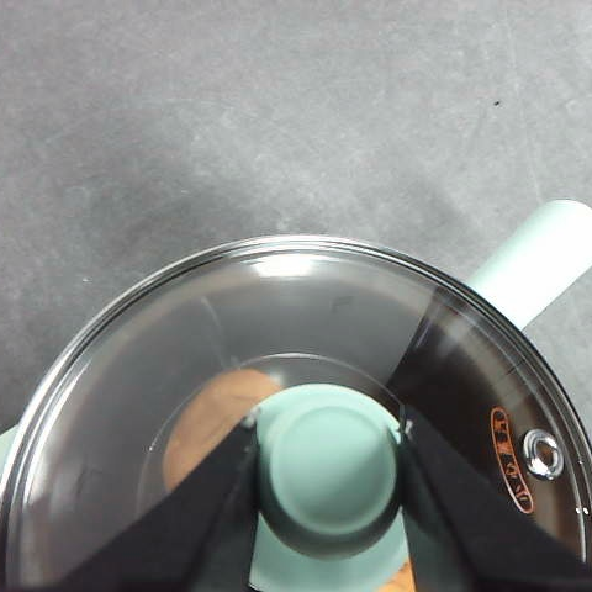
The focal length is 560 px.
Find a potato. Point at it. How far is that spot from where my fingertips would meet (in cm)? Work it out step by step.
Where the fingertips would meet: at (333, 431), depth ≈ 12.3 cm
Potato: at (215, 413), depth ≈ 17.3 cm
Forward = object depth − fingertip depth = 17.3 − 12.3 = 5.0 cm
Right of the fingertips ≈ -3.6 cm
Down from the fingertips ≈ 0.7 cm
Straight-line distance = √(forward² + right² + down²) = √(5.0² + (-3.6)² + 0.7²) = 6.2 cm
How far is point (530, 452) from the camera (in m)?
0.160
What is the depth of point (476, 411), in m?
0.169
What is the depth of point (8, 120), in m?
0.351
